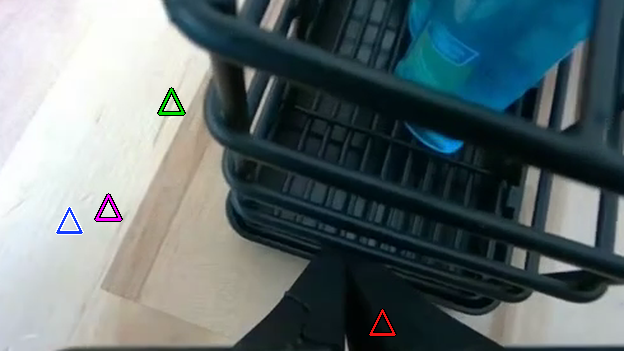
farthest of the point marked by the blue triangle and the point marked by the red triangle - the point marked by the blue triangle
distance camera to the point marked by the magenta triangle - 0.134 meters
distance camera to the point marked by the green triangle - 0.149 meters
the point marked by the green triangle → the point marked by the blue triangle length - 0.053 meters
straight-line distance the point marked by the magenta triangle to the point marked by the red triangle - 0.104 meters
